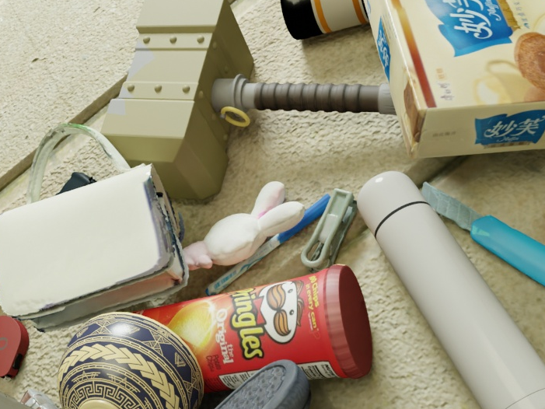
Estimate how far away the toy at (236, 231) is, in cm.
63.4
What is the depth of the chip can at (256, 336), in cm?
57.6
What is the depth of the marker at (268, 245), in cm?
64.1
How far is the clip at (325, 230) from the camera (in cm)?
61.1
